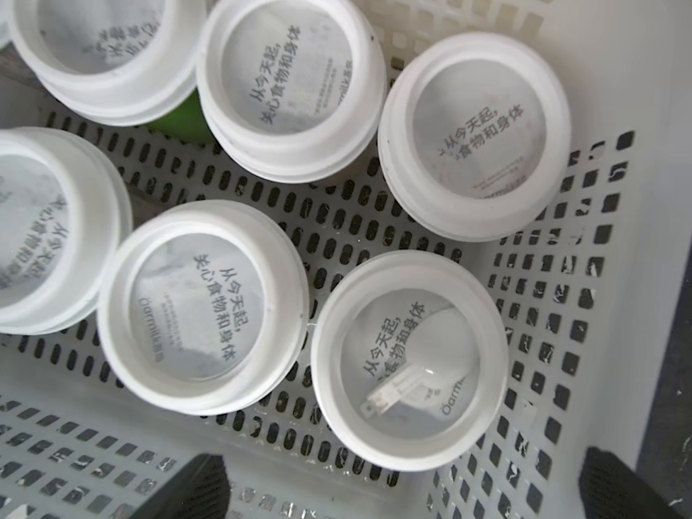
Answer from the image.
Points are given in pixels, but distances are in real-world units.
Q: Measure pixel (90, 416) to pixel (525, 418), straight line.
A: About 21.5 centimeters
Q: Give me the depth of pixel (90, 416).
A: About 23.3 centimeters
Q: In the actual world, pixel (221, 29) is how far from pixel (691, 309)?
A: About 26.2 centimeters
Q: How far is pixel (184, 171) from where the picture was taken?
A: About 24.1 centimeters
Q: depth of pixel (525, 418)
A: About 13.7 centimeters
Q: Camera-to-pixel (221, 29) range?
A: About 15.6 centimeters
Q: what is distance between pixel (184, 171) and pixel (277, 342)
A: About 13.4 centimeters
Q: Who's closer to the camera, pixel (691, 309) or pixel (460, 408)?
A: Pixel (460, 408)
